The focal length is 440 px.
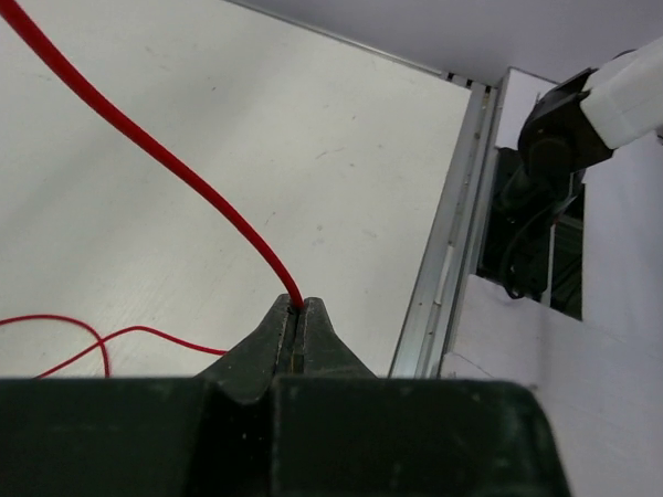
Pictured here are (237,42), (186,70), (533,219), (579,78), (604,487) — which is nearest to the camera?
(604,487)

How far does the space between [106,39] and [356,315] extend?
0.48 meters

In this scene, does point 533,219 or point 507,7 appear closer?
point 533,219

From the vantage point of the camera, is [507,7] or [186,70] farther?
[507,7]

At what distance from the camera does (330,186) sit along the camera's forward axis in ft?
1.55

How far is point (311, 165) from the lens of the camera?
0.48 metres

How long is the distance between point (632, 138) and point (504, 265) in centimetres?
15.4

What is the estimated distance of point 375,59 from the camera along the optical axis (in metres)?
0.63

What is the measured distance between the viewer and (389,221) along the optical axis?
0.46 m

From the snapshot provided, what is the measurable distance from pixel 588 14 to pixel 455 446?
0.72m

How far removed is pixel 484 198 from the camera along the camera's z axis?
0.50 m

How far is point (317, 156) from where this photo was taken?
495 millimetres

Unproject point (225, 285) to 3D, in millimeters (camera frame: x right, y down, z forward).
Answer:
(-94, 33, 383)

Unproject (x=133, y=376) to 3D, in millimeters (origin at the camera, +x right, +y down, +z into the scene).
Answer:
(-153, 98, 325)

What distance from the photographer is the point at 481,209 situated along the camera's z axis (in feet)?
1.61

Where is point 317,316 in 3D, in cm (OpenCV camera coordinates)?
(-0.4, 1.9, 12.1)

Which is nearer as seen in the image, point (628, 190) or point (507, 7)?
point (628, 190)

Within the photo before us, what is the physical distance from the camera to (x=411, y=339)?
38.9 centimetres

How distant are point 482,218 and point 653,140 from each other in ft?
1.16

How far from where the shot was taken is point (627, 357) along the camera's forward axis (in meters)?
0.42

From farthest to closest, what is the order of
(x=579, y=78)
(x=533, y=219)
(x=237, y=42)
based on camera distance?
(x=237, y=42) > (x=533, y=219) > (x=579, y=78)

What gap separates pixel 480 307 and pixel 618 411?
146 mm

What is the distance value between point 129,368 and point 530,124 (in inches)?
15.85
